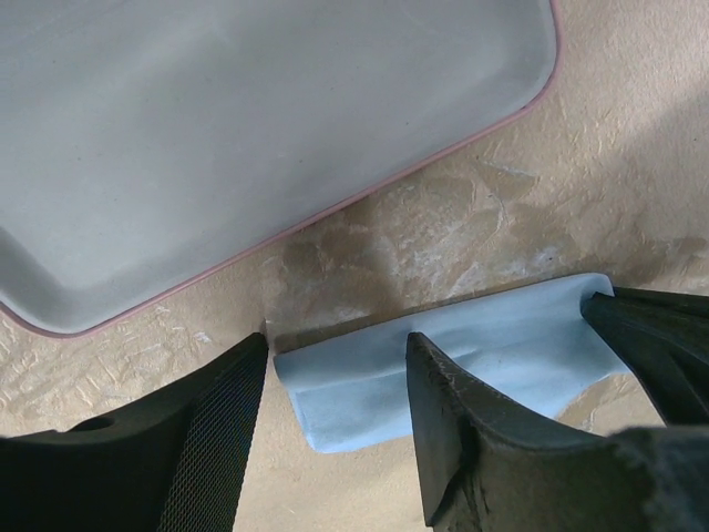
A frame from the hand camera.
1. Guess how far the spot at pixel (613, 151) is from the lens. Report lengths in inches. Just the number.
5.4
2. Guess how far the spot at pixel (41, 417) is from the lens. Report lengths in inches. Just the number.
6.0
3. Guess how far the spot at pixel (140, 439) is from the lens. Report lengths in inches. Just the number.
2.4
4. Guess how far the spot at pixel (194, 442) is from the lens. Report lengths in inches. Just the number.
3.2
